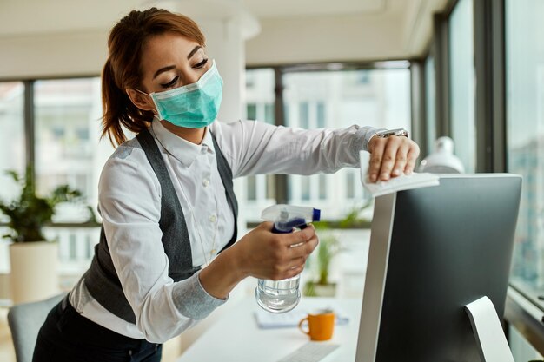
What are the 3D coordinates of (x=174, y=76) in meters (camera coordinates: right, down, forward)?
(-0.20, -0.22, 1.15)

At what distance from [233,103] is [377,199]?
297 centimetres

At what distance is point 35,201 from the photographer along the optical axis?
185 inches

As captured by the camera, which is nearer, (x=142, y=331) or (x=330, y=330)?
(x=142, y=331)

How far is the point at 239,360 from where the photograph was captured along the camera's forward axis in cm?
141

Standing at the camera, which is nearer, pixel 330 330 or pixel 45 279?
pixel 330 330

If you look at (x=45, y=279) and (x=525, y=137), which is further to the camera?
(x=45, y=279)

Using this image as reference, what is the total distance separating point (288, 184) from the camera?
5223mm

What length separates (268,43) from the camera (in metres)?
5.05

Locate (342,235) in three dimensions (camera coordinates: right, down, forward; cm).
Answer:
(66, 51, 507)

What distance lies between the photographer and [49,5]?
14.8 ft

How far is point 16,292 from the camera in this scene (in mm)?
4496

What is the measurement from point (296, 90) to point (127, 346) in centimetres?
418

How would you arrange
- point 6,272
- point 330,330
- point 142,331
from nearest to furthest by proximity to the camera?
1. point 142,331
2. point 330,330
3. point 6,272

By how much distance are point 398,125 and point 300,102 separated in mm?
957

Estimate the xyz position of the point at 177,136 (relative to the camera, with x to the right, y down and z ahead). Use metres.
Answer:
(-0.21, -0.10, 1.21)

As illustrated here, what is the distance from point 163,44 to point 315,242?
0.55m

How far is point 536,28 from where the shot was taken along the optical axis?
1804mm

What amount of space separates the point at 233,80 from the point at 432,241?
3.03 m

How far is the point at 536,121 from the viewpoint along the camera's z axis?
71.6 inches

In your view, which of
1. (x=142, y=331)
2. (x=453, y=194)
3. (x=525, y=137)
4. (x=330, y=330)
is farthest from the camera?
(x=525, y=137)

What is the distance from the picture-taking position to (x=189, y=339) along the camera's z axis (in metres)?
3.46

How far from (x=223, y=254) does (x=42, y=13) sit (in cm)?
456
